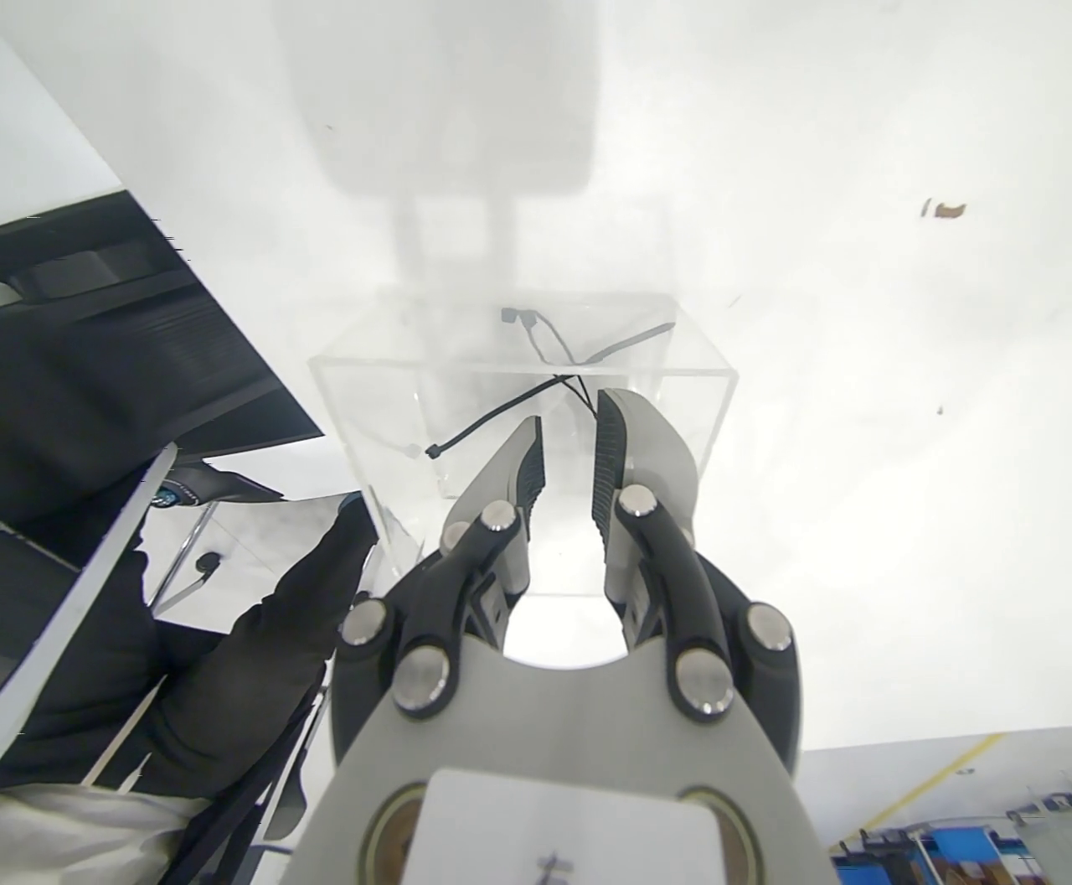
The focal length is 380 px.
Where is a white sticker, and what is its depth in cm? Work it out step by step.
Position in the image: (481, 828)
Opposite edges: (417, 827), (717, 827)
Size in pixels = 717 - 417 = 300 px
True size ≈ 3.6 cm
Distance from the camera = focal length * true size / size in pixels = 380 * 3.6 / 300 = 4.6 cm
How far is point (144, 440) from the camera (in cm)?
41.4
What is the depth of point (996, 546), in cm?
19.0
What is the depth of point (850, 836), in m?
3.669
